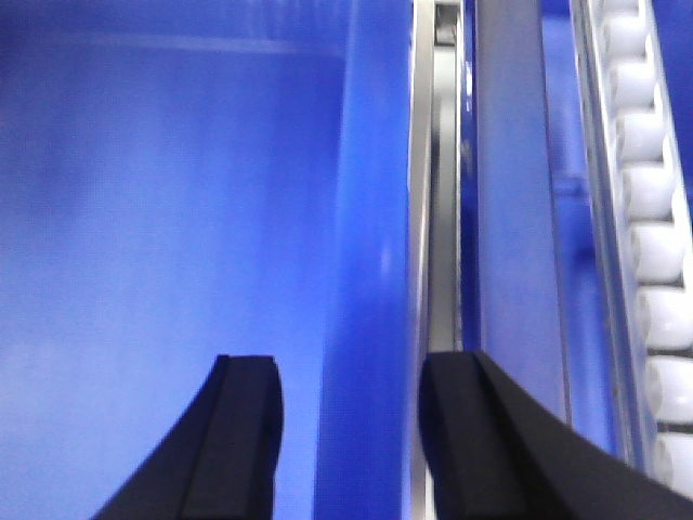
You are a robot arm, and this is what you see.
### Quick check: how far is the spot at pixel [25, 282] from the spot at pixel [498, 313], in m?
0.234 metres

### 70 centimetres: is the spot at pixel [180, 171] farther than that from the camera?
No

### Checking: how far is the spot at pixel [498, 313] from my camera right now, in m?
0.245 metres

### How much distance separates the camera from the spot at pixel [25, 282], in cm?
27.4 centimetres

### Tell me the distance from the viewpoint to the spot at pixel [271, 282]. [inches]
10.7 inches

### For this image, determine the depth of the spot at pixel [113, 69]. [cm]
31.4 centimetres

